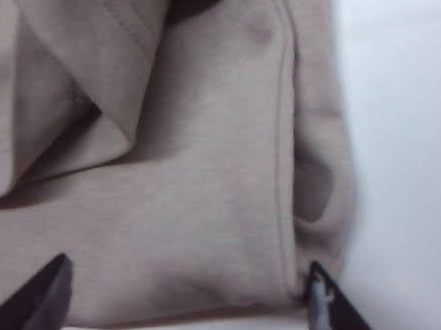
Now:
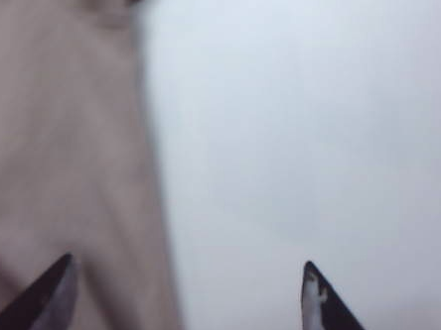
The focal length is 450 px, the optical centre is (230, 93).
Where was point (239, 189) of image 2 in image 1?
out of view
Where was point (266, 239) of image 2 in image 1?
out of view
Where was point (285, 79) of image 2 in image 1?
out of view
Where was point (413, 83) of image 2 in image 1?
out of view
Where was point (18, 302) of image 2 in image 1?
on the gripper
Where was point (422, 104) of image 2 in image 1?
out of view
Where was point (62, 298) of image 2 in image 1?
on the gripper
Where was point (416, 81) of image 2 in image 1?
out of view
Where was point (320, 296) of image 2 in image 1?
on the gripper
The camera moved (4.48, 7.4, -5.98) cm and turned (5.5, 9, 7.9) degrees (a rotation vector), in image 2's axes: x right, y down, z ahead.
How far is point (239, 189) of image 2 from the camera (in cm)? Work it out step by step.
Match in image 1: out of view, so can't triangulate
Depth ≈ 16.1 cm
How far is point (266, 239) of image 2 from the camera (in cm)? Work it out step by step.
Match in image 1: out of view, so can't triangulate
Depth ≈ 15.5 cm
